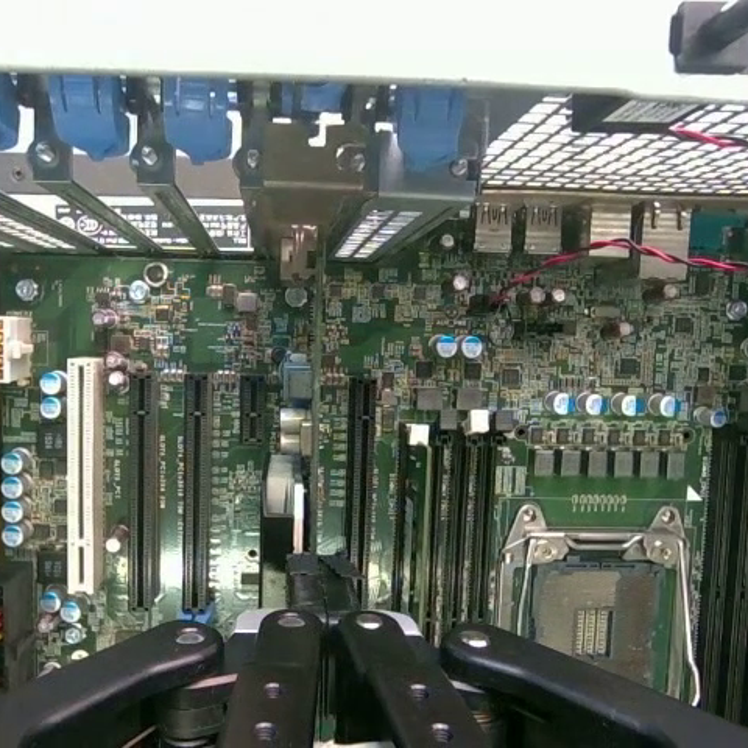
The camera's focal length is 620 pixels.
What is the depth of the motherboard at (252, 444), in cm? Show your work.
True span ≈ 27.3 cm
Edges: (5, 433), (710, 466)
Apparent span = sqrt((710 - 5)^2 + (466 - 433)^2) = 706 px
Distance = focal length * true span / apparent span = 620 * 27.3 / 706 = 24.0 cm
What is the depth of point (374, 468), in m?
0.23
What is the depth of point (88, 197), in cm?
13.7
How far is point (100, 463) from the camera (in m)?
0.23
